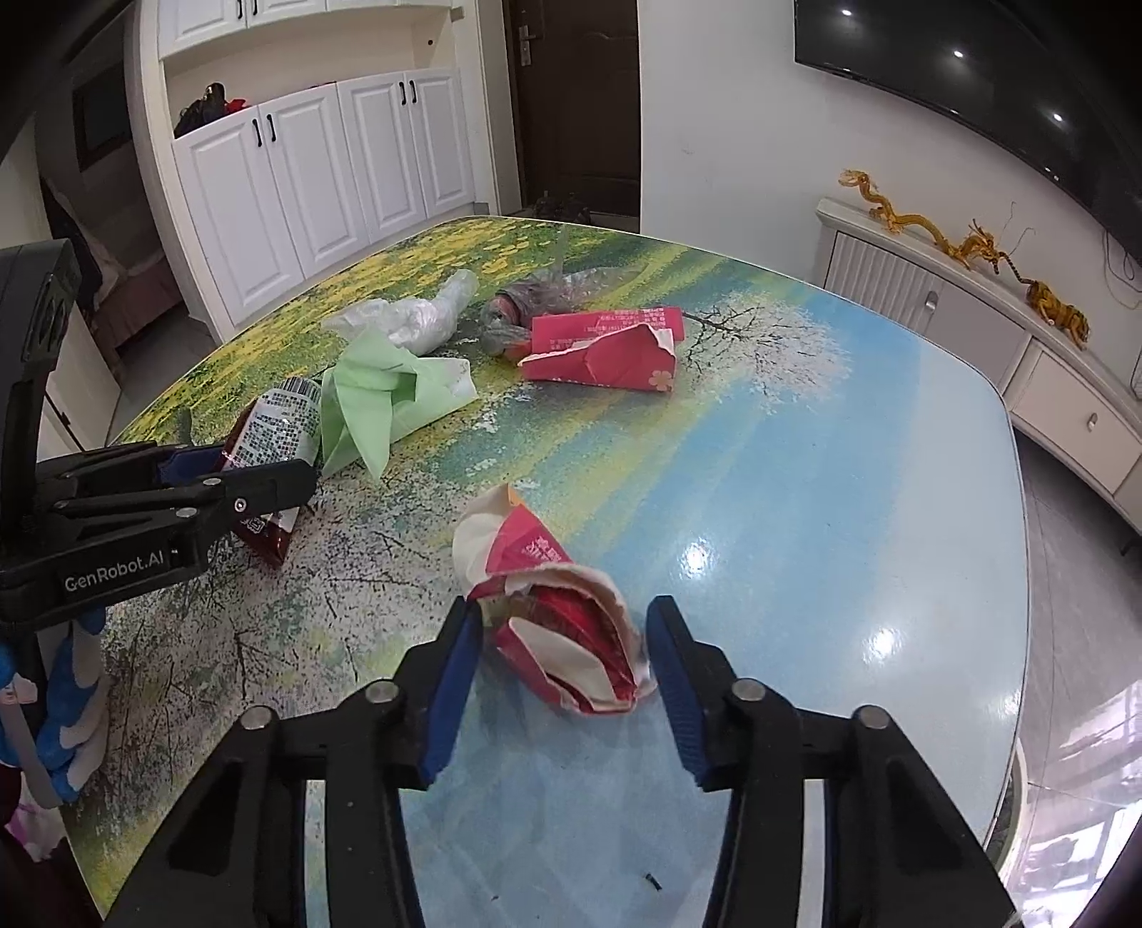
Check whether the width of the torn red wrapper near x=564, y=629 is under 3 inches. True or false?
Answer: True.
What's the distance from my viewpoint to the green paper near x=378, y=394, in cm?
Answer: 15.8 centimeters.
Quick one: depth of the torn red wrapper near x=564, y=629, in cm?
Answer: 10.5 centimeters.
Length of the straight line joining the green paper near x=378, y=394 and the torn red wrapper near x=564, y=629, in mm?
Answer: 116 millimeters.
